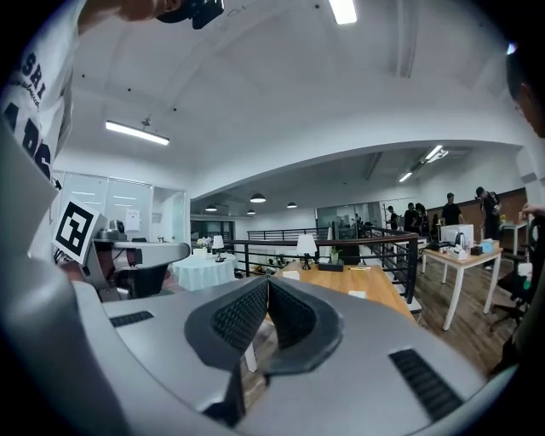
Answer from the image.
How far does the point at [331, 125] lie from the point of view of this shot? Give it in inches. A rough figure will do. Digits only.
63
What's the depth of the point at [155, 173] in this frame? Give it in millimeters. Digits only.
2619
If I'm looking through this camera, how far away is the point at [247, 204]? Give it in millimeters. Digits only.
7581
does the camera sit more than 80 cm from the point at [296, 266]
yes
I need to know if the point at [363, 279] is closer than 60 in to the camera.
yes
